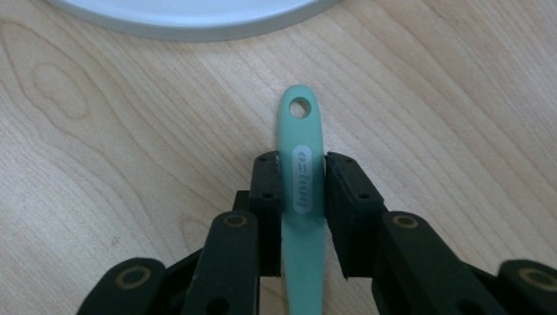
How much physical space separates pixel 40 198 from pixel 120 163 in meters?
0.032

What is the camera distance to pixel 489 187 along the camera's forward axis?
118mm

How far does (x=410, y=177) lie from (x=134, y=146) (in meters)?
0.108

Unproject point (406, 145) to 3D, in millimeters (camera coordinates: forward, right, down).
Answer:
(115, 52, -5)

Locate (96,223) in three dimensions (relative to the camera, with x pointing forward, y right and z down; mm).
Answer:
(106, -68, 25)

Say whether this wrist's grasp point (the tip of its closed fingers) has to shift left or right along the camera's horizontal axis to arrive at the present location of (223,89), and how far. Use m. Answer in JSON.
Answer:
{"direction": "left", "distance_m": 0.029}

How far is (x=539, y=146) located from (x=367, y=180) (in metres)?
0.095

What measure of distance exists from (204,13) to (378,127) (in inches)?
3.04

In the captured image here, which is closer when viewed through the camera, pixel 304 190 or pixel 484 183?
pixel 304 190

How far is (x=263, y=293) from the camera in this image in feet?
0.319

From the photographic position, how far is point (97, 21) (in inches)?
3.98

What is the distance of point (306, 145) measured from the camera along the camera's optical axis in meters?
0.090

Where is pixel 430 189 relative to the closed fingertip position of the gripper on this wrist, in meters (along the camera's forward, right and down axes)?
(0.003, 0.053, 0.007)

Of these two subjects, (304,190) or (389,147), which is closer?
(304,190)

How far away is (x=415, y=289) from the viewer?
2.07 inches

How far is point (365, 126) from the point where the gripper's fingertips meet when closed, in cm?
3.2

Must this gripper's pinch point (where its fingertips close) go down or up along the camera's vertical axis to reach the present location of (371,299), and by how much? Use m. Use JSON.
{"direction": "down", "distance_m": 0.051}

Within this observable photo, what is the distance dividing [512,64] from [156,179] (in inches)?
5.91

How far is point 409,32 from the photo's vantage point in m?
0.113

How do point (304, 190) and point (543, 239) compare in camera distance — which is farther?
point (543, 239)

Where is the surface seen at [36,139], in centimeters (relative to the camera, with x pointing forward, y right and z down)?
(10.4, -8.9, -0.6)

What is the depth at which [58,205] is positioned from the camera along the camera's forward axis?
10.5 centimetres

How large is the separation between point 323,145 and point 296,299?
0.171 ft

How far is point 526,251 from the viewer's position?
11.9 centimetres

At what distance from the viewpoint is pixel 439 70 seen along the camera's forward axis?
0.115 m
